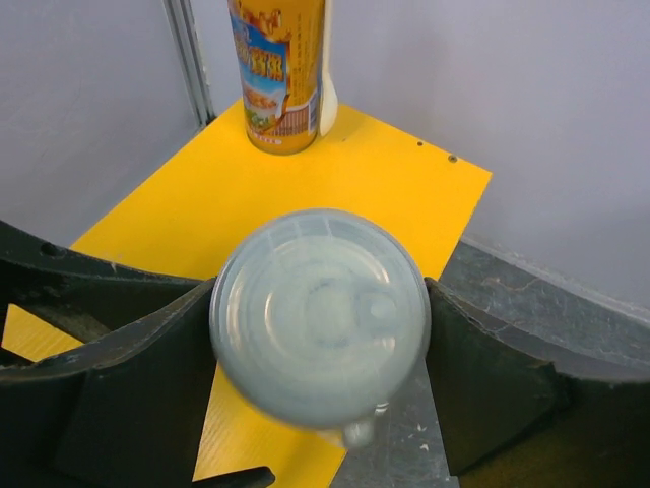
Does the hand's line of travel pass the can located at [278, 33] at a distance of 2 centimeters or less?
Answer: no
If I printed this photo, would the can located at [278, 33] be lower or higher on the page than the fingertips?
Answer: higher
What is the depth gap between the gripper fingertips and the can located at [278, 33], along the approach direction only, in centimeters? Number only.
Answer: 17.8
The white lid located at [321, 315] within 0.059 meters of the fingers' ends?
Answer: yes
